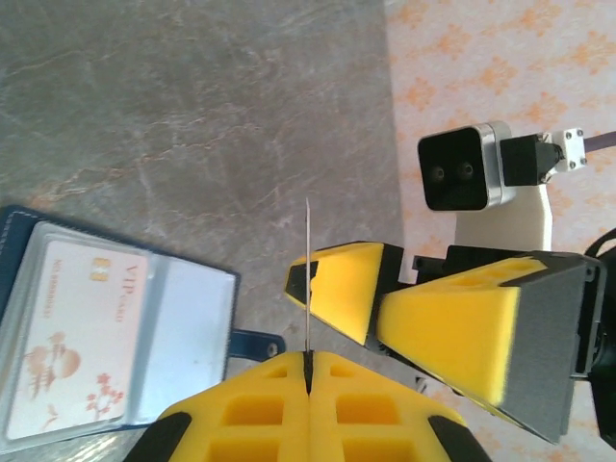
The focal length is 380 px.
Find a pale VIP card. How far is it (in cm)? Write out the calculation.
Location: (73, 382)
Opposite edges: (64, 428), (97, 248)
Size in the image = √((97 - 64)² + (428 - 248)²) = 183 px
Actual size ≈ 8.6 cm
Distance = focal length · actual size / size in the image = 380 · 8.6 / 183 = 17.9 cm
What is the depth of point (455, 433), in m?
0.058
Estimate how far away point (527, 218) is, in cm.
17.8
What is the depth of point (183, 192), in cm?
25.7
